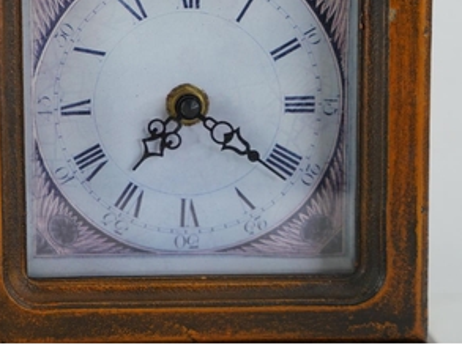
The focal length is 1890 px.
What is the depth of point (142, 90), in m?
0.556
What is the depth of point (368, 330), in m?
0.551
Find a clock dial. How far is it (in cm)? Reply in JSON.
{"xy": [190, 114], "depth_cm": 54.8}
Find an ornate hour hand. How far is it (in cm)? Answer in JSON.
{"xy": [177, 118], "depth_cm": 55.2}
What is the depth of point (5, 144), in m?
0.543
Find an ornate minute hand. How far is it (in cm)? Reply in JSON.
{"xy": [232, 140], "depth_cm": 55.9}
